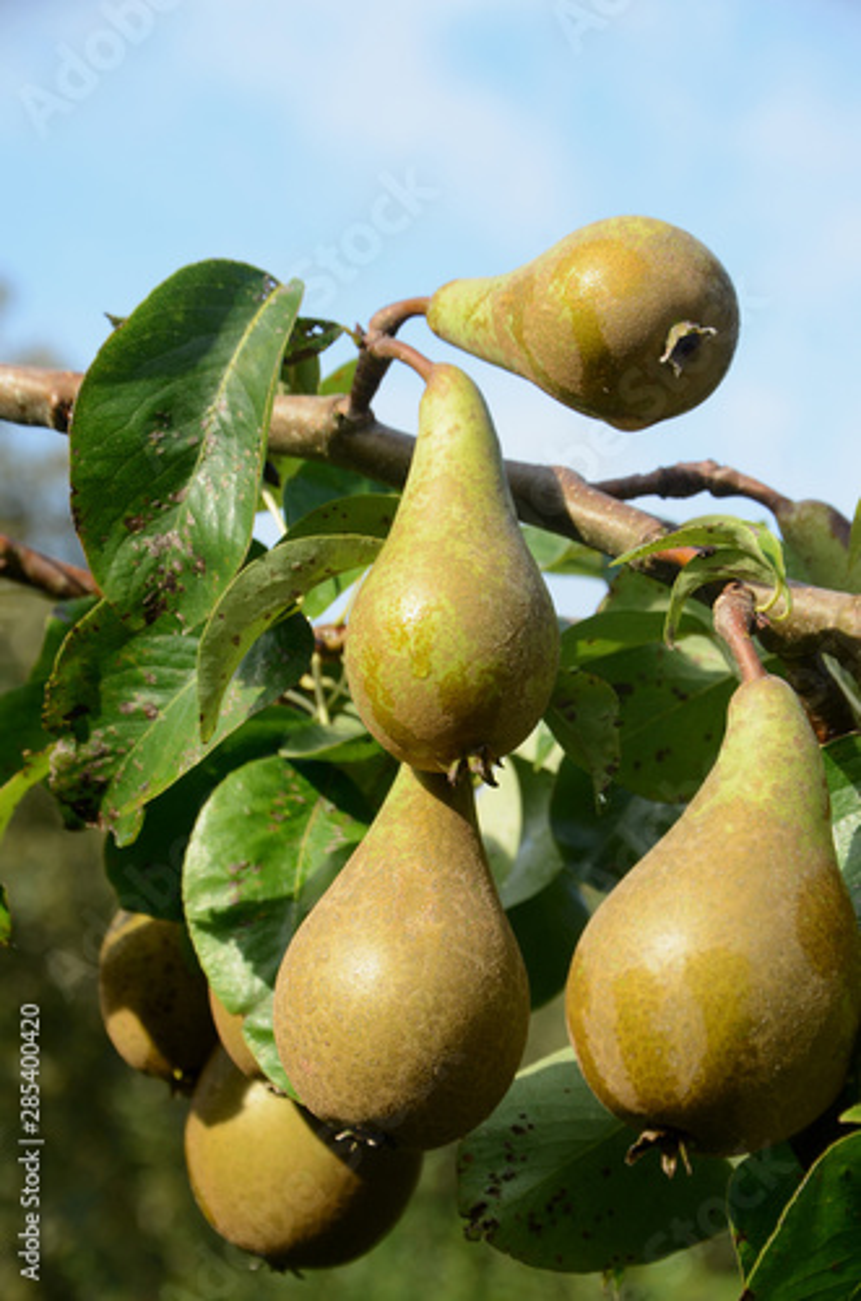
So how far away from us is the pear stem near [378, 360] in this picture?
In this image, the depth of the pear stem near [378, 360] is roughly 607 millimeters.

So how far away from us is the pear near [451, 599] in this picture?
In this image, the depth of the pear near [451, 599] is roughly 494 millimeters.

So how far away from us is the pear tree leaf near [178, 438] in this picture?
In this image, the depth of the pear tree leaf near [178, 438] is roughly 584 millimeters.

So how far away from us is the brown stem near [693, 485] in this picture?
In this image, the depth of the brown stem near [693, 485] is roughly 667 millimeters.

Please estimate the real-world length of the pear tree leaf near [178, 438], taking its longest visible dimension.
The span of the pear tree leaf near [178, 438] along its longest direction is 107 millimeters.

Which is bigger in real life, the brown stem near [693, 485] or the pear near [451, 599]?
Looking at the brown stem near [693, 485] and the pear near [451, 599], the one that is larger in reality is the pear.

